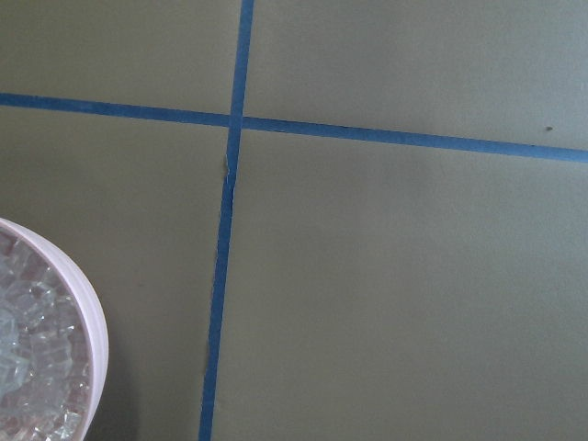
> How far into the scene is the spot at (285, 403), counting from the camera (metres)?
about 0.345 m
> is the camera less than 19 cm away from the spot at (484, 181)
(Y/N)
N
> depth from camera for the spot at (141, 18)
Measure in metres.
about 0.345 m
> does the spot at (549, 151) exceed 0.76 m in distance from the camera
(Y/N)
N
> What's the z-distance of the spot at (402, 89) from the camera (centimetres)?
about 35.1 cm
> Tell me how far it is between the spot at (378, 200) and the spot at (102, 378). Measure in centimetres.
about 23.8 cm
